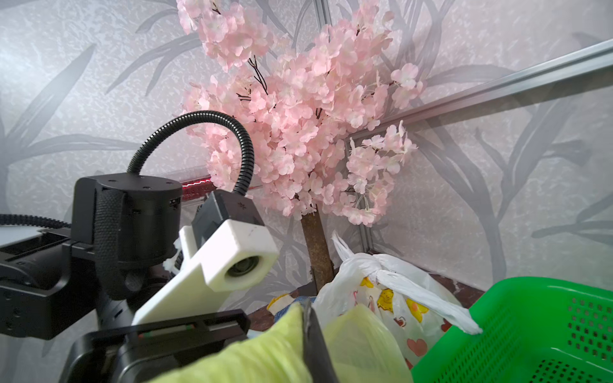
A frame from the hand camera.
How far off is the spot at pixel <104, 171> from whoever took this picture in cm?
52 cm.

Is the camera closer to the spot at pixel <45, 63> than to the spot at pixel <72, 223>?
No.

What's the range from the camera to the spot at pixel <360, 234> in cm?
82 cm.

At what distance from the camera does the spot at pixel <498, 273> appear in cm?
46 cm.

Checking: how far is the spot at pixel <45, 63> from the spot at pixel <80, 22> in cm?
11 cm.

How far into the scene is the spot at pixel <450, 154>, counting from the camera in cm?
49 cm.

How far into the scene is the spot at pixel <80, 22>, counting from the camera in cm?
49 cm.

